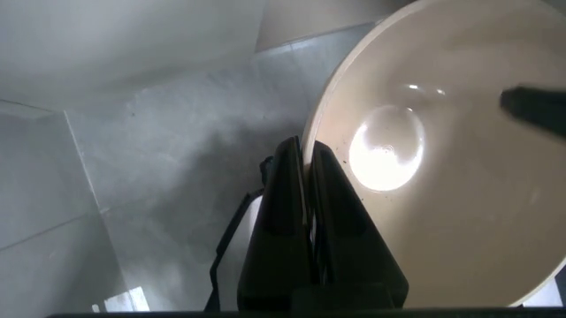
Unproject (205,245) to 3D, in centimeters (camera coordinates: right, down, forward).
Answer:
(-19.1, 20.3, 71.4)

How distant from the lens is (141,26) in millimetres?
350

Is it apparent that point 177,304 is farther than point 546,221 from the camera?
Yes

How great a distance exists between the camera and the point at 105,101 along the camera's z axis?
0.62 m

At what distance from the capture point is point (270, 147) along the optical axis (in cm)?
74.1

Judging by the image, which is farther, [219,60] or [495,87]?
[219,60]

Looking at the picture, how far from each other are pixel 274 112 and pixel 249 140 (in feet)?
0.32

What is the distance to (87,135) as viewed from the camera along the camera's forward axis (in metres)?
0.64

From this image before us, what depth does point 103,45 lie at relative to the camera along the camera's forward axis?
36.6 cm

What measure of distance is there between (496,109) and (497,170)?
3.7 centimetres

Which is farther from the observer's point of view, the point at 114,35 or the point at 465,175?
the point at 114,35

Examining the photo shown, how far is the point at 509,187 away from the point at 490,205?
0.048 feet

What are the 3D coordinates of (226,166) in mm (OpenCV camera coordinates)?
(-138, 7, 717)

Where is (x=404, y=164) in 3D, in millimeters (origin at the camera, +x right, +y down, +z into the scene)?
(78, 1, 183)

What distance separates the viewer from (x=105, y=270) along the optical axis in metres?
0.62

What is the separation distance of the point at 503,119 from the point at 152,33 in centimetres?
39.5

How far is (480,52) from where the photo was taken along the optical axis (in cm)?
14.8

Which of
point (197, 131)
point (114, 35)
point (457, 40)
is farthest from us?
point (197, 131)

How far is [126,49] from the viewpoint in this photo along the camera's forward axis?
15.54 inches

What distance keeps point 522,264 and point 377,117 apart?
0.364 ft

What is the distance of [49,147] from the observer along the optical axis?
553 mm

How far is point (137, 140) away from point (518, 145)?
692 mm

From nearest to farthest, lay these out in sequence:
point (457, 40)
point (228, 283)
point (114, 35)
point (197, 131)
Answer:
point (457, 40) → point (114, 35) → point (228, 283) → point (197, 131)
